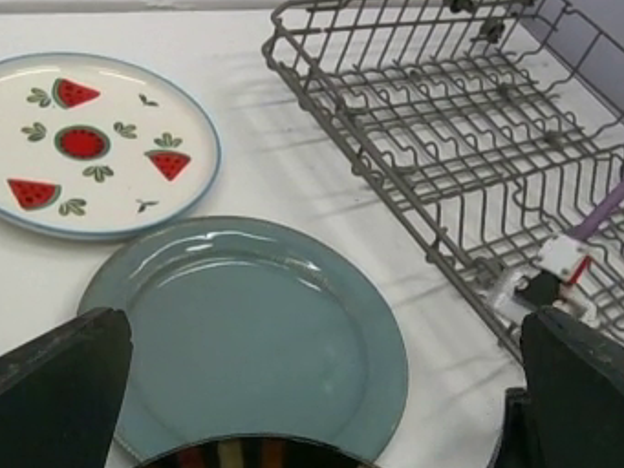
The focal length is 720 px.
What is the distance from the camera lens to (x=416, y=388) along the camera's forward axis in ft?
1.68

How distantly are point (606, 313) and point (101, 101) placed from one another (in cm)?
47.1

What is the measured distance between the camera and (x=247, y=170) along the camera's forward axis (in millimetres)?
613

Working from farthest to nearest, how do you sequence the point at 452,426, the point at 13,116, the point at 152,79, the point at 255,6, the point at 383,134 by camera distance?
1. the point at 255,6
2. the point at 383,134
3. the point at 152,79
4. the point at 13,116
5. the point at 452,426

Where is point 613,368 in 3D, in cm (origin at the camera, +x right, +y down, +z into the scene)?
(4.4, 1.9, 10.1)

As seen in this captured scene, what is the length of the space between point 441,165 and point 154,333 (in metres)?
0.34

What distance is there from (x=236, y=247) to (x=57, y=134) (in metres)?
0.17

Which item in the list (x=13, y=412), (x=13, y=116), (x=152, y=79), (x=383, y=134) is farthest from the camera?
(x=383, y=134)

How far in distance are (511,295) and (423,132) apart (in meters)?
0.40

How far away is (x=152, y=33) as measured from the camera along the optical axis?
707 mm

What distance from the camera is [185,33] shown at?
72.1 cm

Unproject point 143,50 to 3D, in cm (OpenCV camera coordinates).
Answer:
(-15.8, -17.3, 68.5)

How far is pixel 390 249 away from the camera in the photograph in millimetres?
600

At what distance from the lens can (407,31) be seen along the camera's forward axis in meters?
0.85

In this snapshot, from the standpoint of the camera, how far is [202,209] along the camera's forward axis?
0.57 meters

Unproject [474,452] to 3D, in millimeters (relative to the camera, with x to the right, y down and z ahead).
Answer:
(113, 151, 489)

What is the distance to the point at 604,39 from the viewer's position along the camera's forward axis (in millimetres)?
928

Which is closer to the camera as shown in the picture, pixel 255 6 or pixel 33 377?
pixel 33 377

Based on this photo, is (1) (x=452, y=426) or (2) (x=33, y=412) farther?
(1) (x=452, y=426)

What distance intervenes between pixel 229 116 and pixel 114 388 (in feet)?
1.75

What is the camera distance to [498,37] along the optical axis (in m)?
0.87

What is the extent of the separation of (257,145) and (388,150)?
0.13 metres

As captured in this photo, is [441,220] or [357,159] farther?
[441,220]
